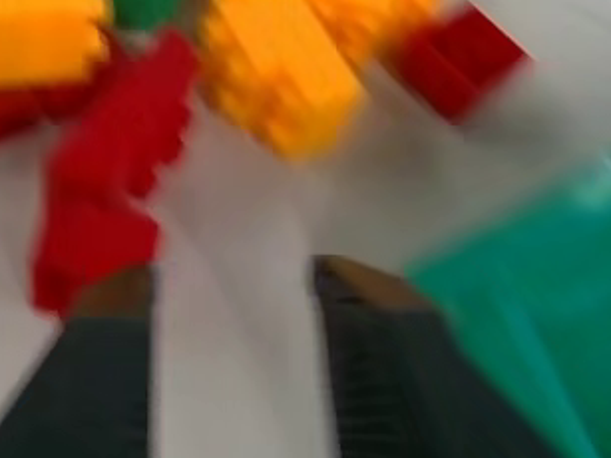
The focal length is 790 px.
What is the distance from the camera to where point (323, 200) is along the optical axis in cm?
24.6

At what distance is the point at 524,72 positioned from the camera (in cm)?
29.9

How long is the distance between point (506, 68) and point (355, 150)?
0.059 metres

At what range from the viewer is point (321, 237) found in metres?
0.239

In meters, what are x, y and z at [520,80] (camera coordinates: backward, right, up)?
(-0.297, 0.077, 0.054)

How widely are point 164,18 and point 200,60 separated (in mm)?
24

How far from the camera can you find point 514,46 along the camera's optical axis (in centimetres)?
27.2

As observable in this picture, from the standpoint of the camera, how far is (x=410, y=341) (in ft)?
0.247

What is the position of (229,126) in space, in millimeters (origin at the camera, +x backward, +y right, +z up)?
(-248, -24, 32)

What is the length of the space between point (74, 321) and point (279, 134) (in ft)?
0.545

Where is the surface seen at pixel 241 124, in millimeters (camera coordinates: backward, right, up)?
(-244, -20, 32)

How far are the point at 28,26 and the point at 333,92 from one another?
0.086 metres

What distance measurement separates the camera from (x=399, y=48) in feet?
0.895

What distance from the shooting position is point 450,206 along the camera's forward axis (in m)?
0.259

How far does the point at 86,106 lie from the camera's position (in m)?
0.231

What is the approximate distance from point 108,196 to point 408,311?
13.2 cm

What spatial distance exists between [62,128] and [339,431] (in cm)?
16.9

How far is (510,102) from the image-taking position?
289mm
